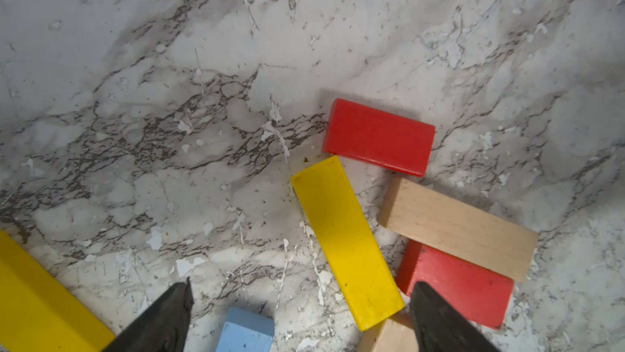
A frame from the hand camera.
The depth of the yellow bar @ (322, 187) is fourteen centimetres.
To grasp the yellow bar @ (322, 187), the jaws have to slide right.
